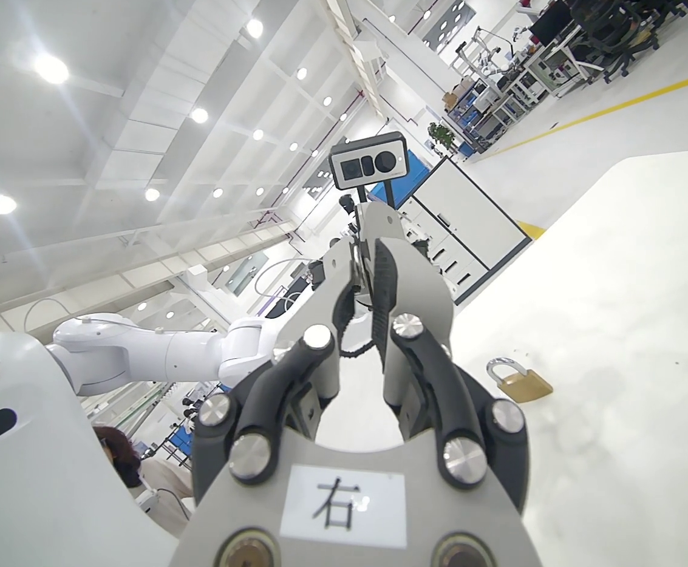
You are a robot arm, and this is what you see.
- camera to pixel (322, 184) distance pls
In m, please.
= 6.00
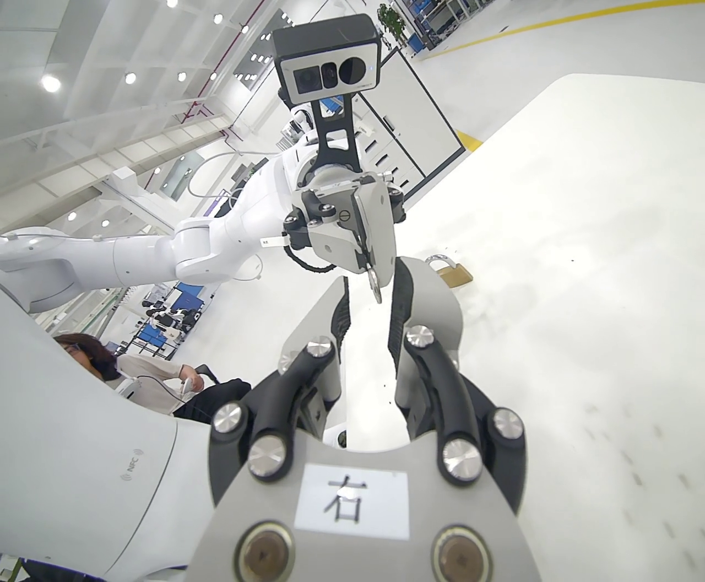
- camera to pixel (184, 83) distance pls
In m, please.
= 4.69
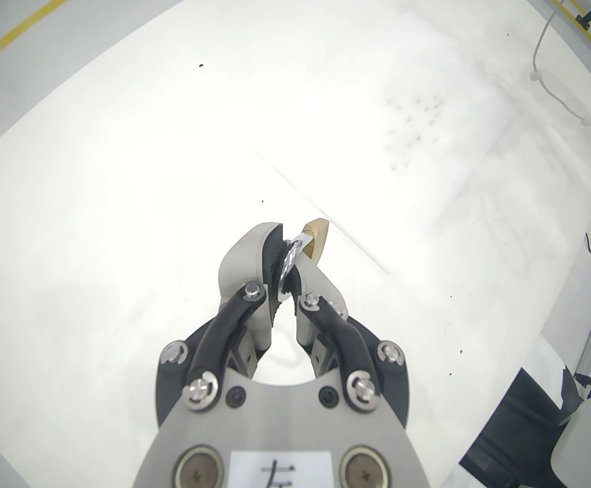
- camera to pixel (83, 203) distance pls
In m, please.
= 0.20
